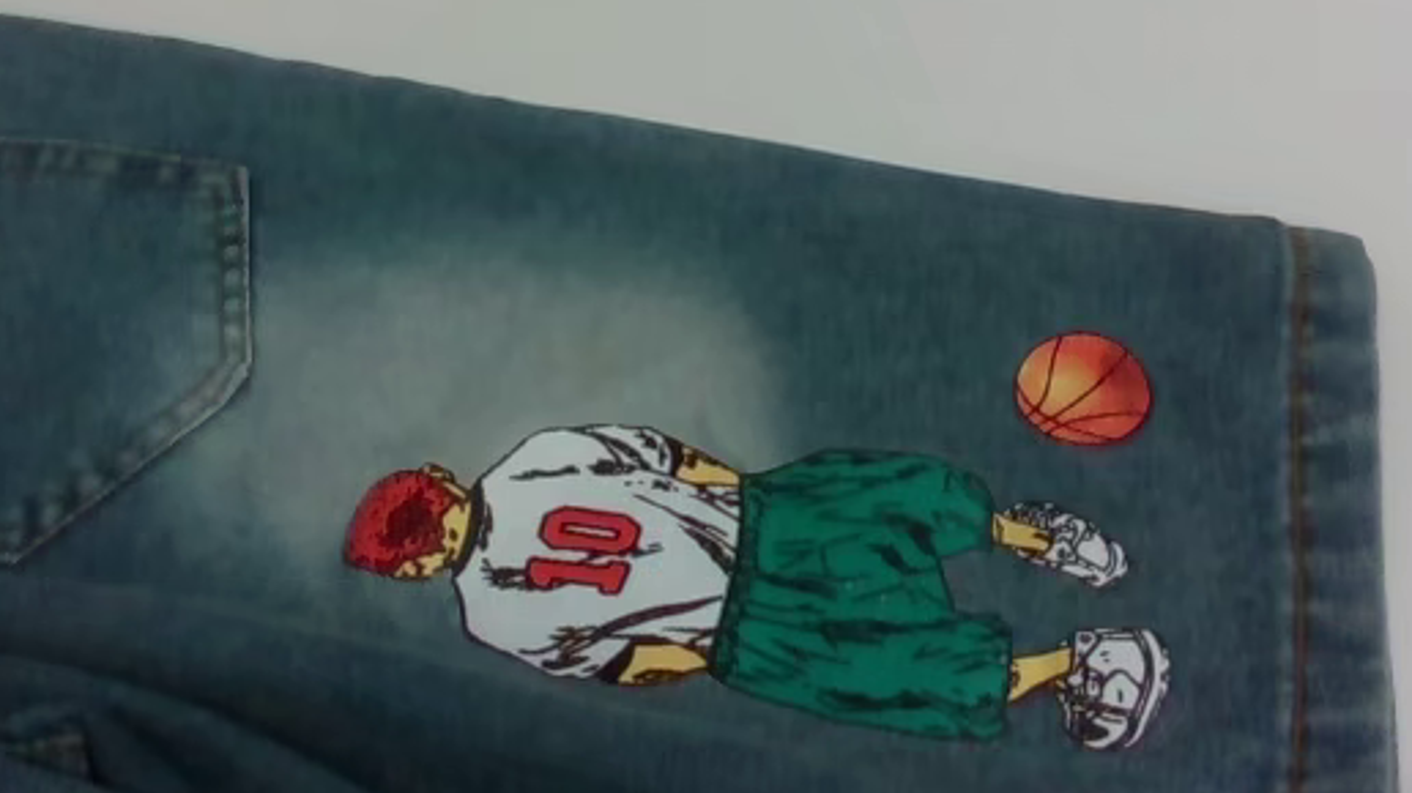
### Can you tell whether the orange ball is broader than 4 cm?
No.

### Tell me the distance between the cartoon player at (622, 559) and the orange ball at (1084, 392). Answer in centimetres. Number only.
10.3

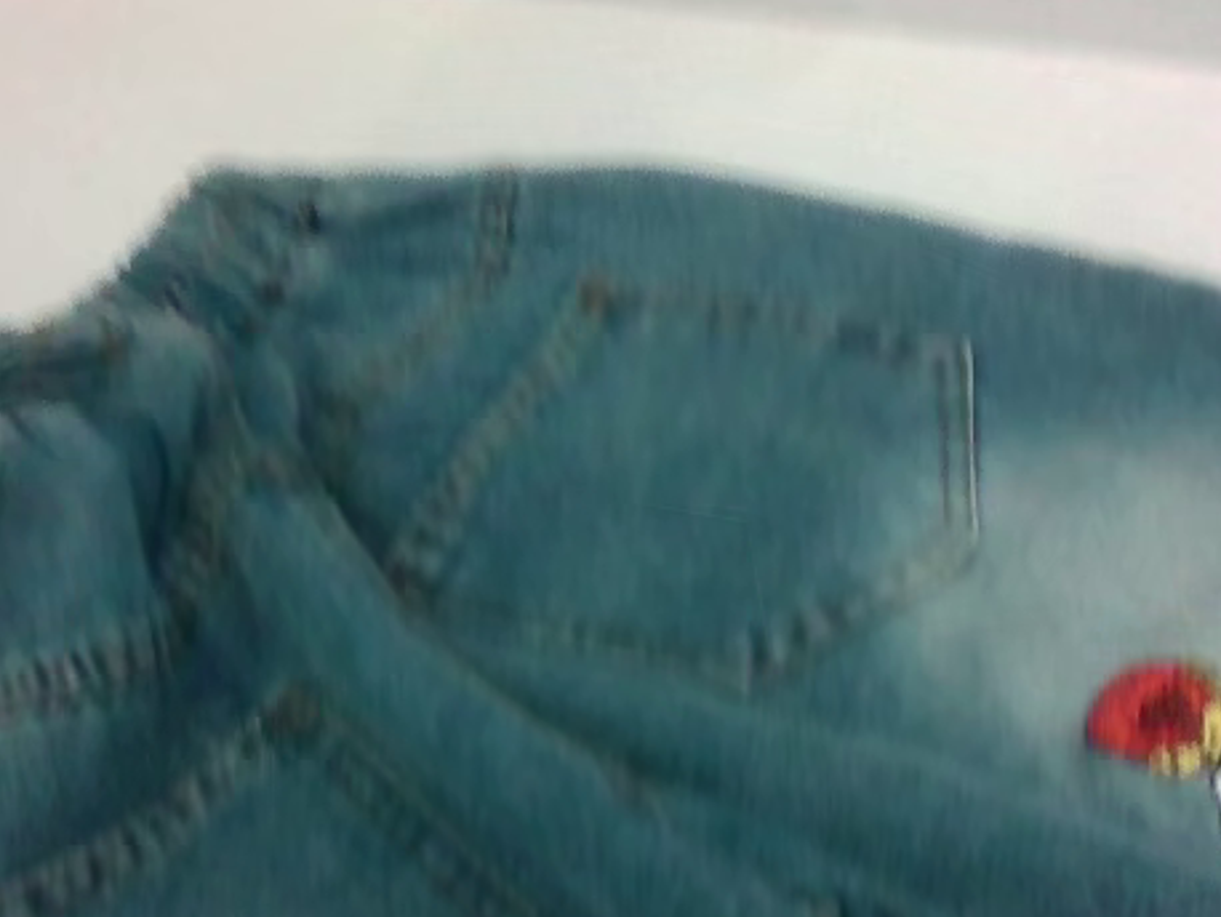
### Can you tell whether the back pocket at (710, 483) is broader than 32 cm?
No.

